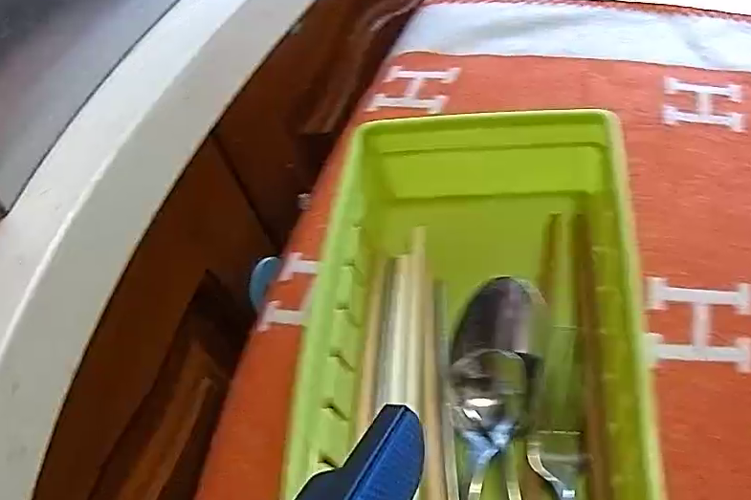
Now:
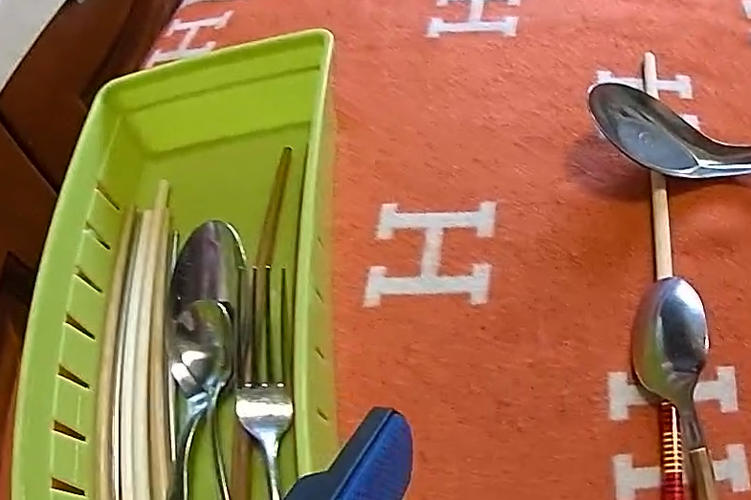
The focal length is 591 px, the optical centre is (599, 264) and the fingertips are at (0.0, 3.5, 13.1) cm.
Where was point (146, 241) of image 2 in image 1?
[406, 284]
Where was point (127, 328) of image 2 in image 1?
[389, 366]
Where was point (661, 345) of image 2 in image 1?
out of view
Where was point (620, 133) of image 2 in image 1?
out of view
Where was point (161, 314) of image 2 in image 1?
[431, 356]
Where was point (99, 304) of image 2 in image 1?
[356, 340]
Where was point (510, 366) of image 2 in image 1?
out of view
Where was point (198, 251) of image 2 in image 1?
[493, 305]
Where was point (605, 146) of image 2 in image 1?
out of view
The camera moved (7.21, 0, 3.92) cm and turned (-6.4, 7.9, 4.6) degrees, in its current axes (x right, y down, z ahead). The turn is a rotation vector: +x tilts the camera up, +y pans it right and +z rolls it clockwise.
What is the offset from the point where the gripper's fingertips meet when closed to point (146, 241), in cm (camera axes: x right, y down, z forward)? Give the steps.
In image 1: (406, 284)
Lens distortion: too large to triangulate
Depth ≈ 19.2 cm
Right of the camera ≈ -18.8 cm
Down from the camera ≈ -1.0 cm
Offset = (right, down, depth) - fingertips = (-18.8, -1.0, 19.2) - (0.0, 3.5, 13.1) = (-18.8, -4.5, 6.1) cm
Between the fingers? no
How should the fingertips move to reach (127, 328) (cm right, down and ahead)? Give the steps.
In image 1: (389, 366)
Lens distortion: too large to triangulate
Depth ≈ 17.3 cm
Right of the camera ≈ -18.2 cm
Down from the camera ≈ 2.5 cm
Offset = (right, down, depth) - fingertips = (-18.2, 2.5, 17.3) - (0.0, 3.5, 13.1) = (-18.2, -1.0, 4.2) cm
Between the fingers? no
